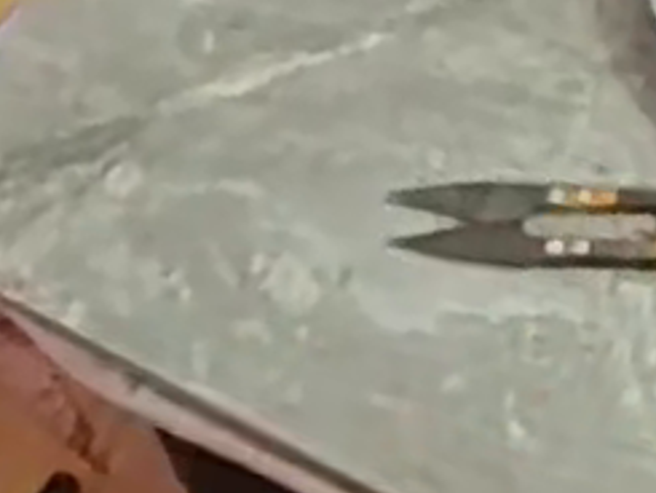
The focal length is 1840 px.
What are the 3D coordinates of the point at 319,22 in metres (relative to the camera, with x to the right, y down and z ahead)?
(-0.002, -0.067, 0.558)

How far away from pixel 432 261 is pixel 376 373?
0.04m

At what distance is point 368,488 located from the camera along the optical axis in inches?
18.91

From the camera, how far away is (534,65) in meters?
0.54

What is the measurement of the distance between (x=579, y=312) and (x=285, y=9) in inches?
5.41

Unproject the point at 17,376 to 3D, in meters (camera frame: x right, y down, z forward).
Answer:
(-0.107, 0.045, 0.654)

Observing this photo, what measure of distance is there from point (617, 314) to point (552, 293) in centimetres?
1.9

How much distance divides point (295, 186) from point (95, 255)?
6.0 centimetres

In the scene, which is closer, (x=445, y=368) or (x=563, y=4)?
(x=445, y=368)

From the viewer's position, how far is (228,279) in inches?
20.33

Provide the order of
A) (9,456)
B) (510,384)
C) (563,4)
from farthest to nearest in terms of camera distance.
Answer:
(9,456)
(563,4)
(510,384)

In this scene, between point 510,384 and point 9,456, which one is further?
point 9,456

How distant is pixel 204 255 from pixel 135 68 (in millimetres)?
74

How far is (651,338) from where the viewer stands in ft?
1.60

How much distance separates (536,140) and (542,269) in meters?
0.04

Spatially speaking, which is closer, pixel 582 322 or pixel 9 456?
pixel 582 322

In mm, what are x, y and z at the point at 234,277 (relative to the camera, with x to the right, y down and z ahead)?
(-26, 9, 516)

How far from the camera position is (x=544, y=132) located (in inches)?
20.60

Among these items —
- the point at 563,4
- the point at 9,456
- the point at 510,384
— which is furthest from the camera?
the point at 9,456

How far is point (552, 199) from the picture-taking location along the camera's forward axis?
51.1 centimetres

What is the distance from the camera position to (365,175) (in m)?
0.53

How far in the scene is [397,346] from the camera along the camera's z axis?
49.7 centimetres

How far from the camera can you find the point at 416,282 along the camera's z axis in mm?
506
